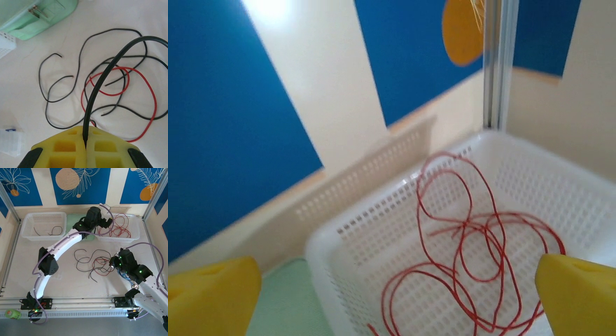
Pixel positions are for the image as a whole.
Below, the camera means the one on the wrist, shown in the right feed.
20 cm forward along the gripper axis — would that still leave it short of the basket at (x=349, y=231)?
yep
